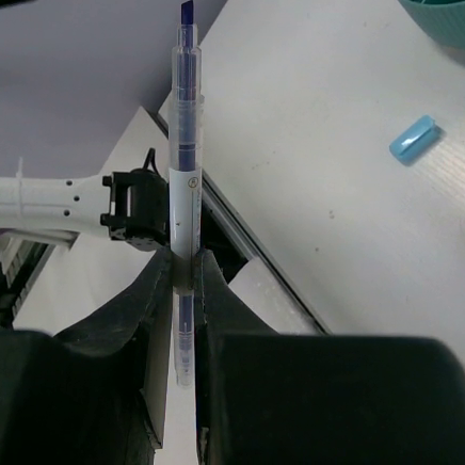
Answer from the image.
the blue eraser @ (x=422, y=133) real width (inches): 1
